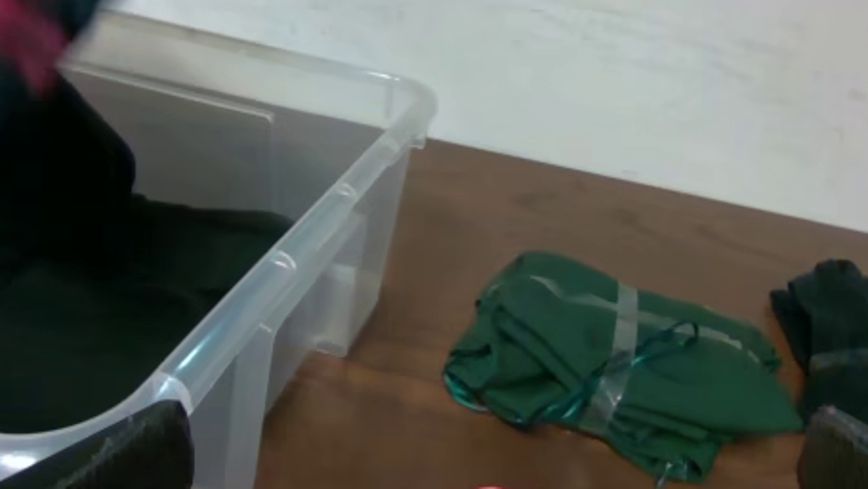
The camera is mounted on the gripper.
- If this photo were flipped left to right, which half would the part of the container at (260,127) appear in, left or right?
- right
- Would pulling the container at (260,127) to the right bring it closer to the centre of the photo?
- yes
